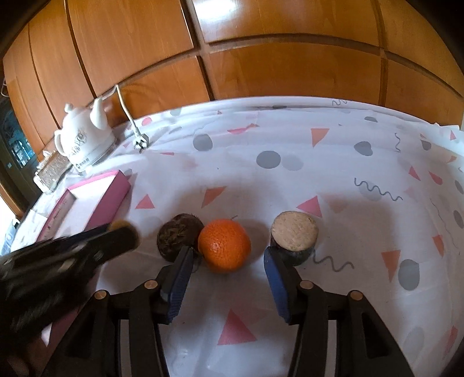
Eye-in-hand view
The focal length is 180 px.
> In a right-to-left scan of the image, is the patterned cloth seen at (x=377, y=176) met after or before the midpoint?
before
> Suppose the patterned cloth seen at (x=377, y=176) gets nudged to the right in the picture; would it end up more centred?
no
